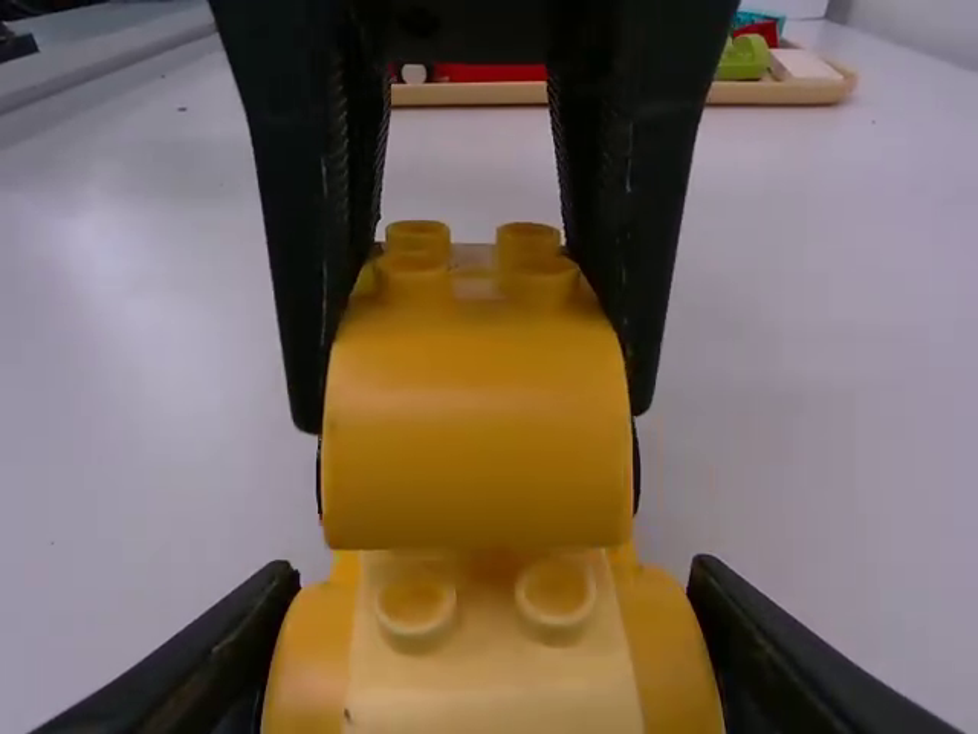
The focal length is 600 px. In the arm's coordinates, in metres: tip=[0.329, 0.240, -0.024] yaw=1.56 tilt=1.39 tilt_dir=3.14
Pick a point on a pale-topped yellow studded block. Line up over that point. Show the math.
Pale-topped yellow studded block: at (489, 679)
Where the gripper would land: (495, 593)
Gap right in the image ≈ 0.000 m
Gap up in the image ≈ -0.022 m
Image right, in the arm's axes = (cos(yaw), sin(yaw)) = (cos(1.56), sin(1.56)) = (0.011, 1.000)
Image up, in the arm's axes = (-sin(yaw), cos(yaw)) = (-1.000, 0.011)
Move = gap right × image right + gap up × image up = 0.000 × (0.011, 1.000) + (-0.022) × (-1.000, 0.011) = (0.022, 0.000) m
New position = tip + move = (0.329, 0.240) + (0.022, 0.000) = (0.351, 0.240) m
Length of the move = √(0.022² + 0.000²) = 0.022 m
Lined up before moving (within 0.02 m)? 0.022 ≥ 0.02, so no
